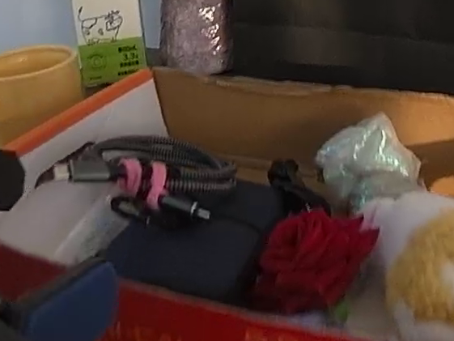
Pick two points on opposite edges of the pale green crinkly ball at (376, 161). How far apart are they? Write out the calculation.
True size ≈ 5.3 cm
Edge pixels: (325, 184), (406, 148)
Apparent size = √((406 - 325)² + (184 - 148)²) = 89 px
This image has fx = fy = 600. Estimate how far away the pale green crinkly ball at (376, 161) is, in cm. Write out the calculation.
Depth = focal length × true size / apparent size = 600 × 5.3 / 89 = 35.7 cm
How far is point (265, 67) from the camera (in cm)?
61.7
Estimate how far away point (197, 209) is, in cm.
27.5
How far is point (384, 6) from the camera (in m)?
0.548
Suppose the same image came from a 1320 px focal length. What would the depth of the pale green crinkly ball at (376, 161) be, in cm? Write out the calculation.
Depth = focal length × true size / apparent size = 1320 × 5.3 / 89 = 78.6 cm
